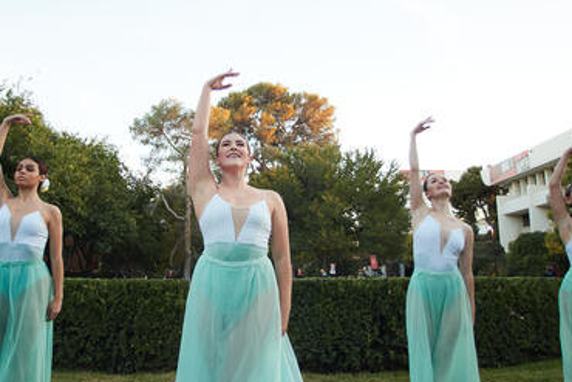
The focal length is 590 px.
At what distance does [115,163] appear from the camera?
121 ft

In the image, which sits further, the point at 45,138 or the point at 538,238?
the point at 538,238

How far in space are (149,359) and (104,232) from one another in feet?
92.4

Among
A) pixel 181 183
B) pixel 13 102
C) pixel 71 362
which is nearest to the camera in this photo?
pixel 71 362

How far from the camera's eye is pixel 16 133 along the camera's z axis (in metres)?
22.7

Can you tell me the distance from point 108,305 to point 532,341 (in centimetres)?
687

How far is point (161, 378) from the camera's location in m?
7.91

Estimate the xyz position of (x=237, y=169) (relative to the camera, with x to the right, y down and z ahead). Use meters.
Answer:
(-0.34, -0.14, 3.88)

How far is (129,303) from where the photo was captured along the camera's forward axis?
865 cm

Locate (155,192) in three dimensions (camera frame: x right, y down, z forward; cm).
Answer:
(-953, 12, 4148)

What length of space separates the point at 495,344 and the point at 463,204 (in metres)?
53.2

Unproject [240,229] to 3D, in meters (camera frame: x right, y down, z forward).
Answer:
(-0.30, 0.24, 3.67)

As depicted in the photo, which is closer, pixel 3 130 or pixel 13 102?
pixel 3 130

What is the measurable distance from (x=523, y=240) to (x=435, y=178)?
140 ft

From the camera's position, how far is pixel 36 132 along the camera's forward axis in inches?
911

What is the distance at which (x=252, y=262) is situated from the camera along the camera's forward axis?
370 cm

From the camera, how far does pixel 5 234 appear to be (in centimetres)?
485

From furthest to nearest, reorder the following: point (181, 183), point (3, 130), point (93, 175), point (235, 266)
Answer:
1. point (181, 183)
2. point (93, 175)
3. point (3, 130)
4. point (235, 266)

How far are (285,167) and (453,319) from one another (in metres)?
32.1

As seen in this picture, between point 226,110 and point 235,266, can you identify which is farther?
point 226,110

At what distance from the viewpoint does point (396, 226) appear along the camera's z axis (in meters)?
34.2

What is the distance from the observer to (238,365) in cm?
357

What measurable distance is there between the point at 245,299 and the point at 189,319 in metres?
0.38
